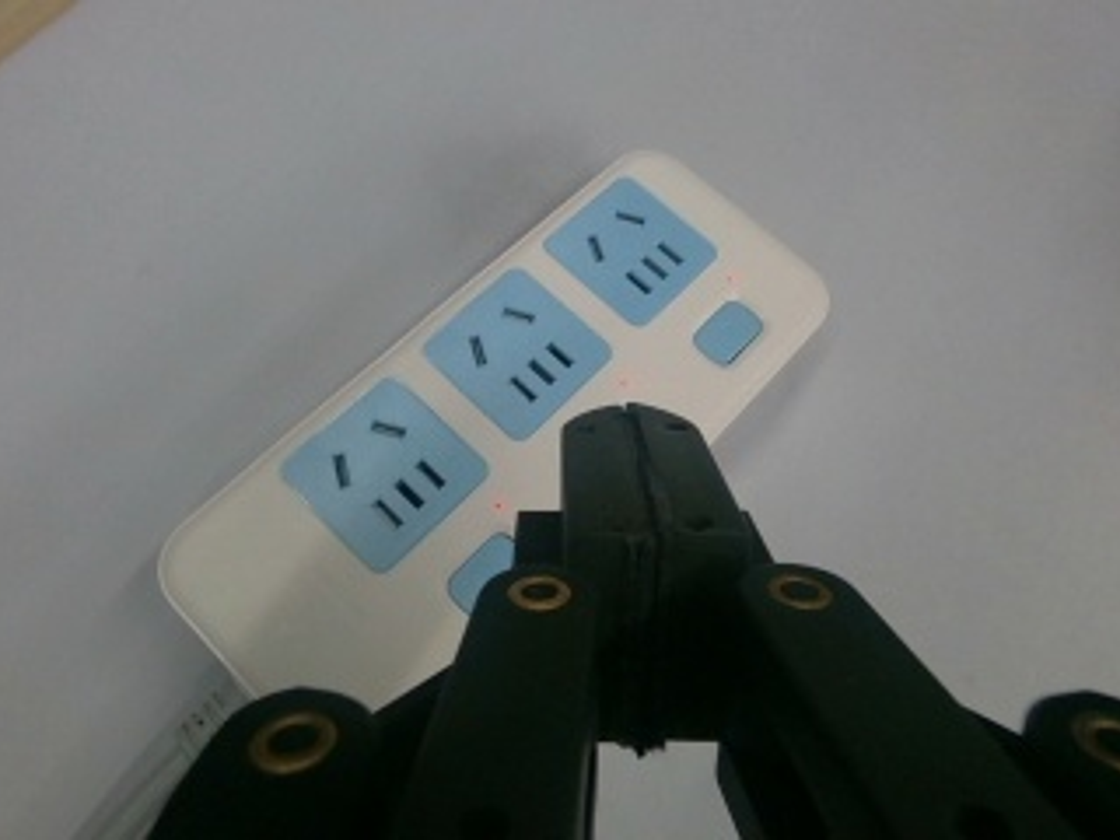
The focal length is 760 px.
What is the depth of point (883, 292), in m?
0.234
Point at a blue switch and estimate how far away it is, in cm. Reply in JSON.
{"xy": [729, 330], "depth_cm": 19.0}
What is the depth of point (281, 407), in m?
0.201
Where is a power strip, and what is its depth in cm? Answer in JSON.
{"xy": [649, 306], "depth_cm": 18.9}
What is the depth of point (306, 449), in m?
0.167
